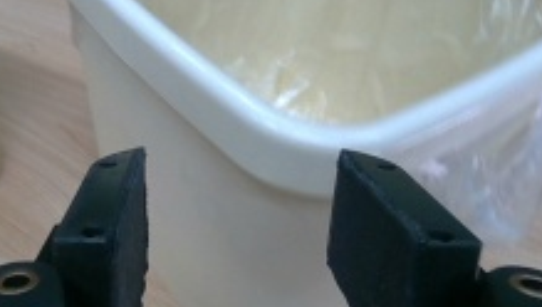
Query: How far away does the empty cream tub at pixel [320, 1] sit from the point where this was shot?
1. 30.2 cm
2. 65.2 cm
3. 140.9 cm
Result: 1. 30.2 cm
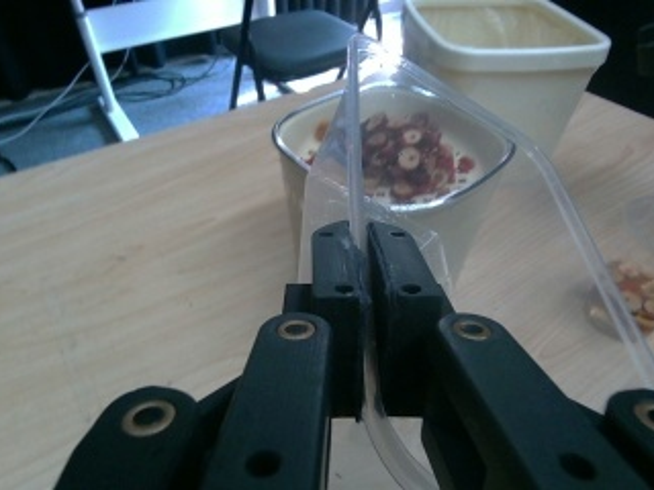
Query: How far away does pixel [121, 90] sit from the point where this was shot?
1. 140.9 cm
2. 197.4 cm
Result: 2. 197.4 cm
